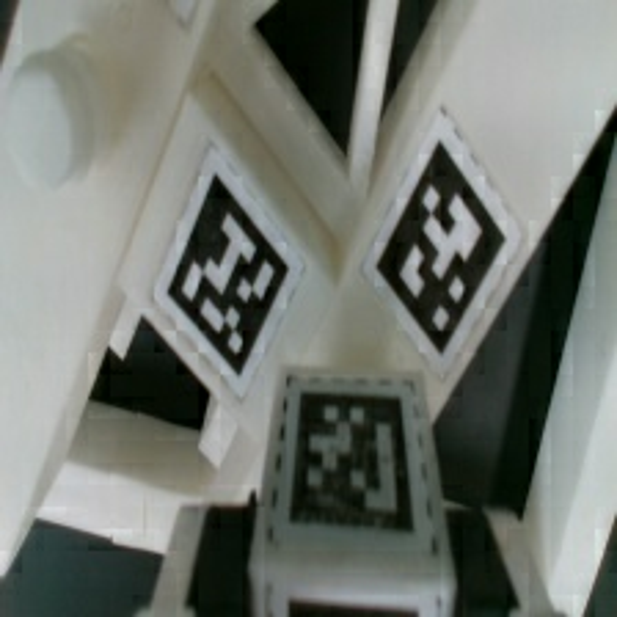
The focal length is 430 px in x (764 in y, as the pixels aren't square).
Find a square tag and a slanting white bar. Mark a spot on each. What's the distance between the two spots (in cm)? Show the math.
Square tag: at (227, 279), depth ≈ 10.3 cm
Slanting white bar: at (378, 31), depth ≈ 10.2 cm
Gap in the image plane ≈ 4.8 cm
Depth gap = 10.3 - 10.2 = 0.1 cm
Distance = √(gap in the image plane² + depth gap²) = √(4.8² + 0.1²) = 4.8 cm
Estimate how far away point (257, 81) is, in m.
0.10
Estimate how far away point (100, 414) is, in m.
0.20
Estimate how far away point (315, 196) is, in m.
0.11
